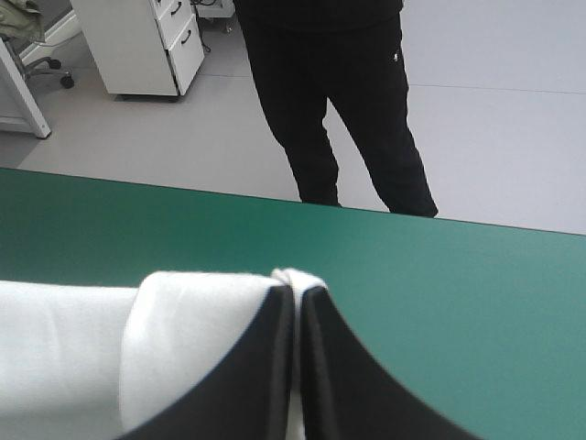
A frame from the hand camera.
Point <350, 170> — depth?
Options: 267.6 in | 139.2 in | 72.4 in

72.4 in

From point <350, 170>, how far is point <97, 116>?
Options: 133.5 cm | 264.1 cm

133.5 cm

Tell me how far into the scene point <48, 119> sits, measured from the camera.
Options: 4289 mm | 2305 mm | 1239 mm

2305 mm

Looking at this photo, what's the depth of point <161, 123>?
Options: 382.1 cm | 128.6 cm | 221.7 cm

221.7 cm

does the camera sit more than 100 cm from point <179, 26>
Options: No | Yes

Yes

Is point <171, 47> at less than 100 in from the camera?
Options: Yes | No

Yes

